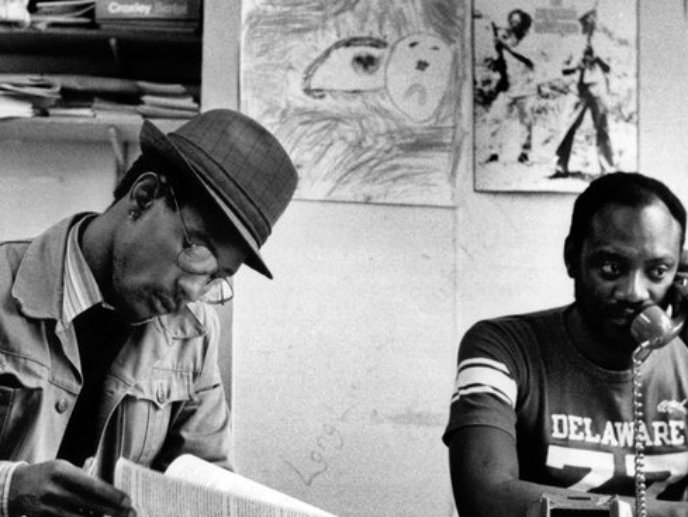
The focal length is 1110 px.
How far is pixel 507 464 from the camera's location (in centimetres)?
212

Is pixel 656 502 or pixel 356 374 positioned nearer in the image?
pixel 656 502

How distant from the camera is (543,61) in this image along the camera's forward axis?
3.31m

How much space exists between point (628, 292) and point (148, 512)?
3.94 ft

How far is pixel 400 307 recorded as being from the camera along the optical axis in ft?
10.5

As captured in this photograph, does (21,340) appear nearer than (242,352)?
Yes

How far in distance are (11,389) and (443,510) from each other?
5.41 feet

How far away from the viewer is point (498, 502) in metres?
2.03

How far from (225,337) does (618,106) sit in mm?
1340

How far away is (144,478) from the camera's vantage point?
1.46 meters

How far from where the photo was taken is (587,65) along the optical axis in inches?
131

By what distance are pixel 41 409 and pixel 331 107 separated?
1.63 m

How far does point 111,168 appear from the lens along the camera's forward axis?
3401 mm

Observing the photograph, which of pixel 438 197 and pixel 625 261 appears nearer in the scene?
pixel 625 261

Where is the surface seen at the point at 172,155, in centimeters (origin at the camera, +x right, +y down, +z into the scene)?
(-28, -17, 181)

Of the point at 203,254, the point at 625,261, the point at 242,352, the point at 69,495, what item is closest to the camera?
the point at 69,495

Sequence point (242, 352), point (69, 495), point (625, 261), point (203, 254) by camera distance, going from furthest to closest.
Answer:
point (242, 352) > point (625, 261) > point (203, 254) > point (69, 495)

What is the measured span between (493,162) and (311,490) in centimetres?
108

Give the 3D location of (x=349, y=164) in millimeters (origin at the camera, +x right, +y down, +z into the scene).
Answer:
(15, -271, 3227)

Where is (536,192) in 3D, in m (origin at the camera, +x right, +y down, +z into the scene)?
(0.56, -0.19, 3.28)

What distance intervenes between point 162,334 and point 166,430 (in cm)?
20

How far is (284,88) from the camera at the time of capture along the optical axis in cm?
322

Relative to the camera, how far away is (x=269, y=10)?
3.23m
